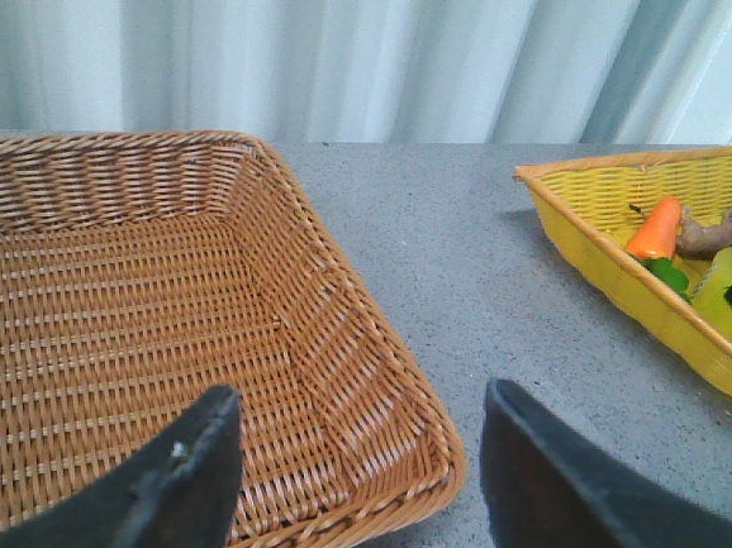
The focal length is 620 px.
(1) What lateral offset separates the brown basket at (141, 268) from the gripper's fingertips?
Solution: Left: 13.9 centimeters.
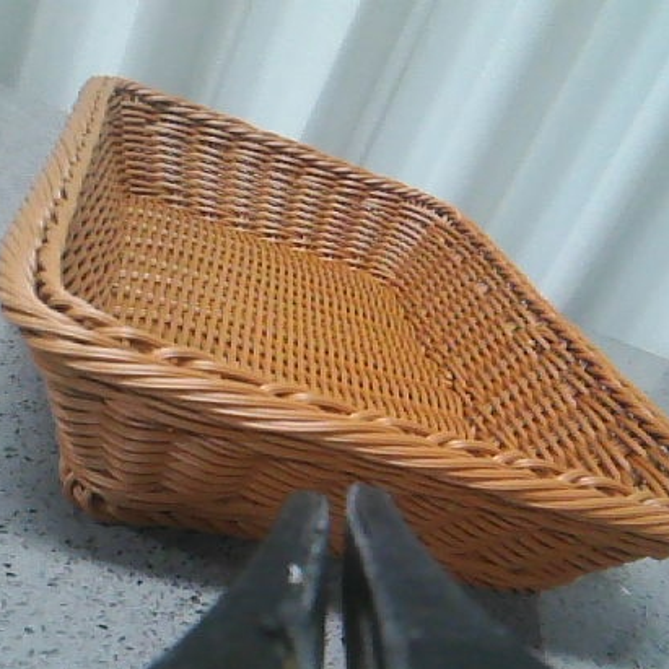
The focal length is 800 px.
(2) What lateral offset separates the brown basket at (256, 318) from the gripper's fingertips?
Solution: Left: 3.2 centimeters.
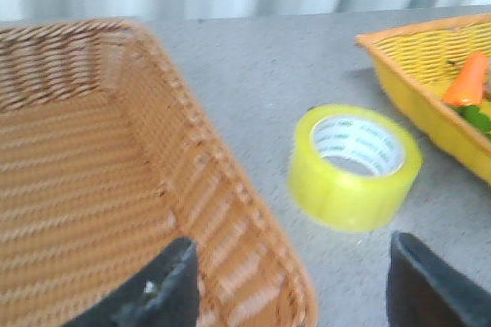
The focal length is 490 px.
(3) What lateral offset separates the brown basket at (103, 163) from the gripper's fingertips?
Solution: Left: 14.1 centimeters.
